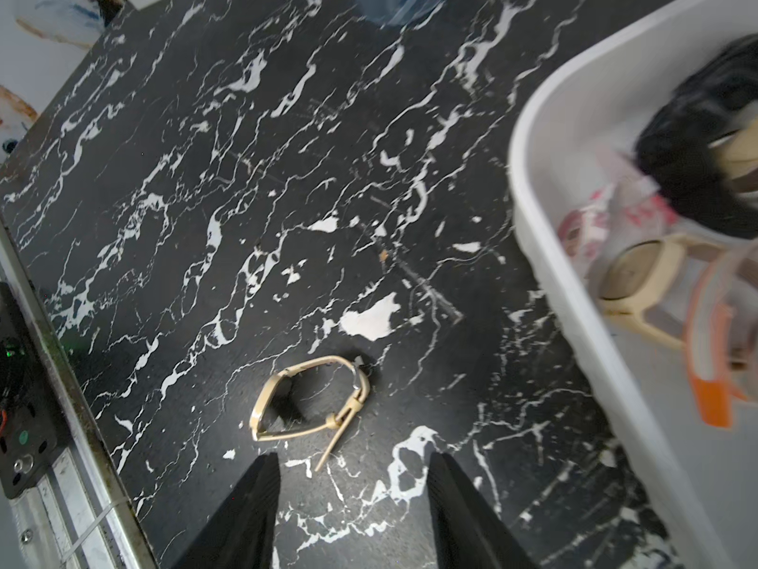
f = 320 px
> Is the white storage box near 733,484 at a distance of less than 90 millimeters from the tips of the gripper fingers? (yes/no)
No
